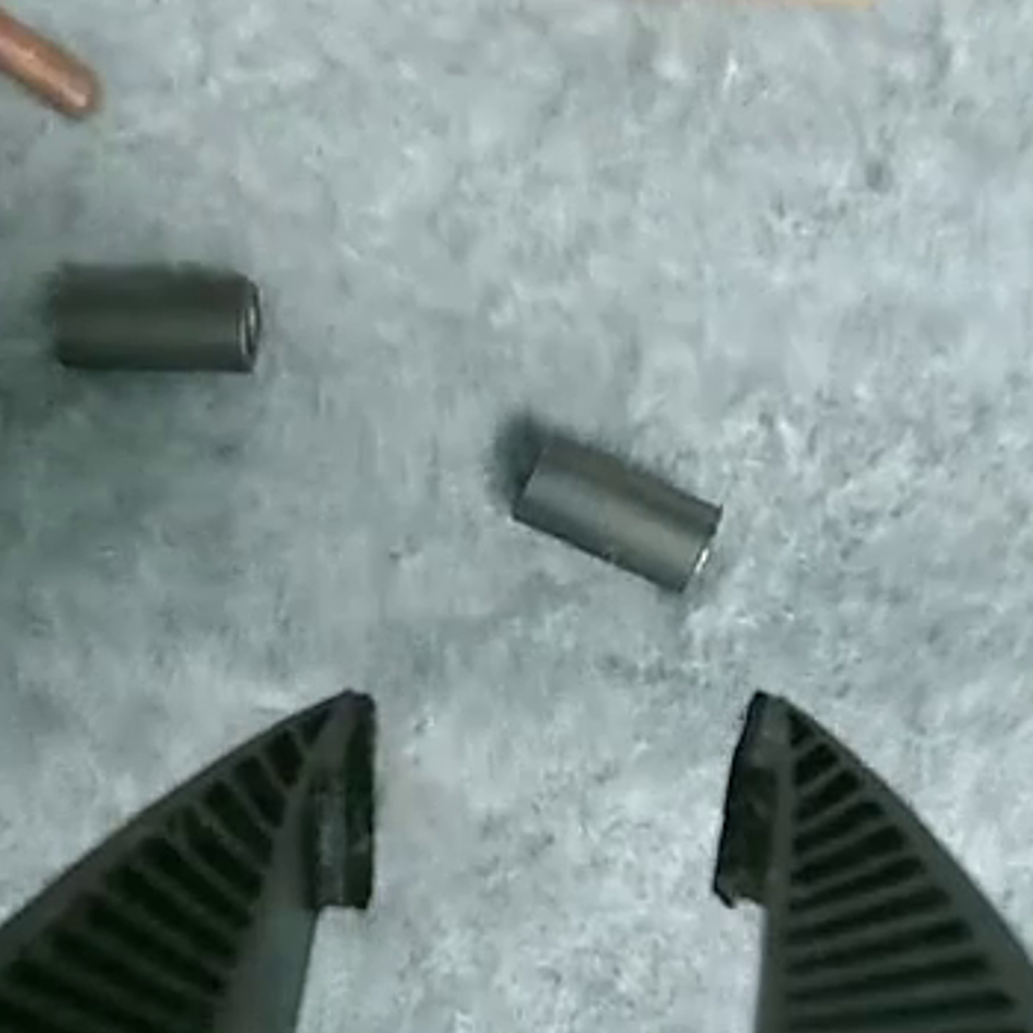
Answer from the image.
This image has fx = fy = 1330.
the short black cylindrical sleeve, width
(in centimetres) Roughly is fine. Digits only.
2
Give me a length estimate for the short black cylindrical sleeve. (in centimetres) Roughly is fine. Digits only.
4
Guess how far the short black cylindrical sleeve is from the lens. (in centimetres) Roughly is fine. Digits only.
24
